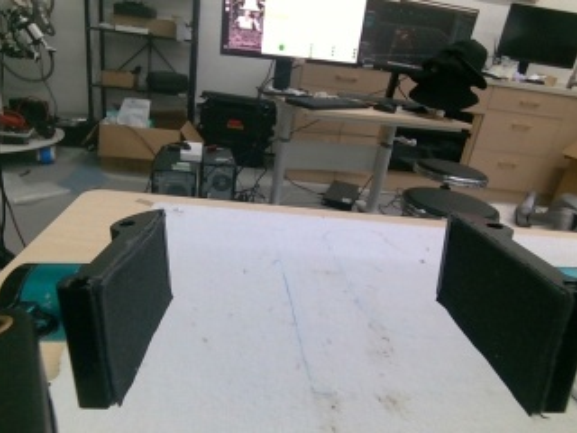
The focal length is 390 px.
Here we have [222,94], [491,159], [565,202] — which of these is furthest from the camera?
[491,159]

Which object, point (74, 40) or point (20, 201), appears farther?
point (74, 40)

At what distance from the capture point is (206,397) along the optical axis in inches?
8.01

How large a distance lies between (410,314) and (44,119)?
2.91 m

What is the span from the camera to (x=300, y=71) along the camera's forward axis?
99.37 inches

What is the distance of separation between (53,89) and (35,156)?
2.105 feet

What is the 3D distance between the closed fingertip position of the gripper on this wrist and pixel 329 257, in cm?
26.2

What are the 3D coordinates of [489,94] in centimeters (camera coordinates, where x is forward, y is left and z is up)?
(272.8, -136.5, 82.9)

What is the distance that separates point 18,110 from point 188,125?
1103 mm

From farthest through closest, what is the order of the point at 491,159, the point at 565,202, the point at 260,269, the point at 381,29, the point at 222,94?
the point at 491,159, the point at 222,94, the point at 565,202, the point at 381,29, the point at 260,269

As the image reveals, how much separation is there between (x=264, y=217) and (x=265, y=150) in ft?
7.62

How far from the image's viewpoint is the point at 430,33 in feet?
6.08

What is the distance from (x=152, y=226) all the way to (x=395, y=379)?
0.655 ft

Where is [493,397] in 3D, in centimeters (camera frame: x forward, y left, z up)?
(23.6, -12.0, -10.7)

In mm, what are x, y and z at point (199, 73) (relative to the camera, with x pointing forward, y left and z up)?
(2976, 689, 1104)

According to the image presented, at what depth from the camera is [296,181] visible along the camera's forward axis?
9.083 feet

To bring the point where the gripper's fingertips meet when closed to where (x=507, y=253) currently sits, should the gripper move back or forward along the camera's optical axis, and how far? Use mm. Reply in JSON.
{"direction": "back", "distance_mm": 29}

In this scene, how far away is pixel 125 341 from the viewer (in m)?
0.07

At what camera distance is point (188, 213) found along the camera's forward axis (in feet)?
1.38

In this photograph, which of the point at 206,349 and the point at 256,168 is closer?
the point at 206,349

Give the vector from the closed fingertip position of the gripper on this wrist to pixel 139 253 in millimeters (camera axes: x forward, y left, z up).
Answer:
(-33, 35, 0)

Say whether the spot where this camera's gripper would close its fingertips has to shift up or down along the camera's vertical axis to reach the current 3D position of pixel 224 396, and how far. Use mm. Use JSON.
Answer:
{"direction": "down", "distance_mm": 88}

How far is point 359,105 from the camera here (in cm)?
166.4

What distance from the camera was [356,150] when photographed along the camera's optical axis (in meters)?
2.12

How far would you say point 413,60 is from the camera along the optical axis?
189.3 cm

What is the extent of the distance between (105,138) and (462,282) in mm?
2573
